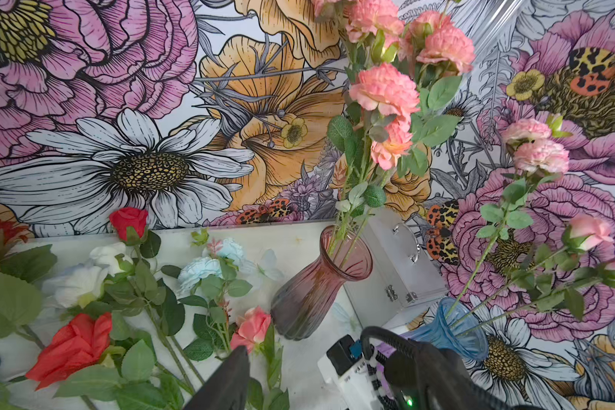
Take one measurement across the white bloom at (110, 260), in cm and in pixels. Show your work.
True size ~ 4.5 cm
Edges: (106, 245), (115, 273)
Size in the image = sqrt((115 - 106)**2 + (273 - 245)**2) = 29 px
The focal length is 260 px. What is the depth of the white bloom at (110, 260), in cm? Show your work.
Depth = focal length * true size / size in the image = 260 * 4.5 / 29 = 40.3 cm
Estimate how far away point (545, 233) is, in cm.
53.8
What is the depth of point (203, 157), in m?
0.45
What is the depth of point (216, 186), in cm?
51.7
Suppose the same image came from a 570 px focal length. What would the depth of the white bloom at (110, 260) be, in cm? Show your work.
Depth = focal length * true size / size in the image = 570 * 4.5 / 29 = 88.4 cm
